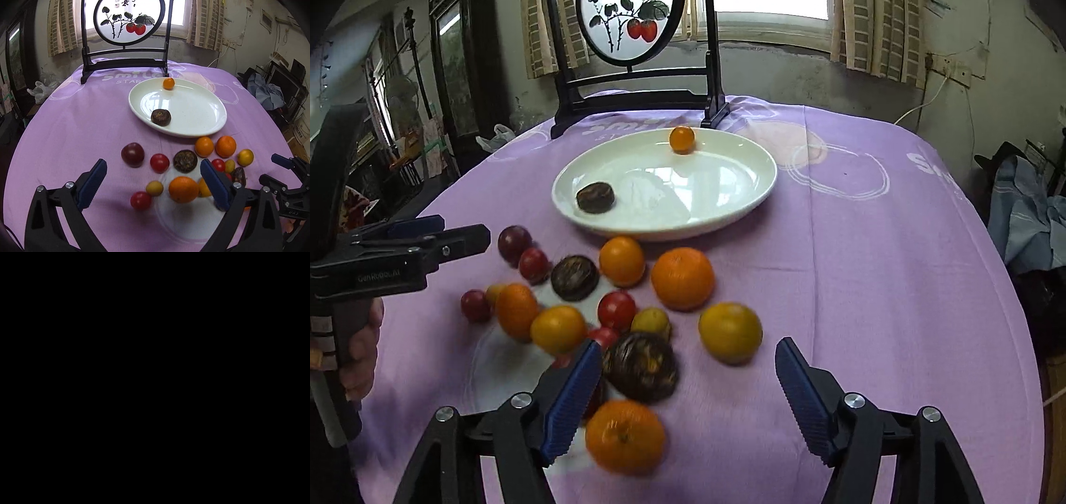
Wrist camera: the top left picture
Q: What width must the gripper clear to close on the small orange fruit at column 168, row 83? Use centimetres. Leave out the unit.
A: 3.9
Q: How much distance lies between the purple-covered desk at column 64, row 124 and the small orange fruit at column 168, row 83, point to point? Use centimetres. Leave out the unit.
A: 32.2
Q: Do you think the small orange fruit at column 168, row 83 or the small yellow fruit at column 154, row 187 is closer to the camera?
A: small yellow fruit
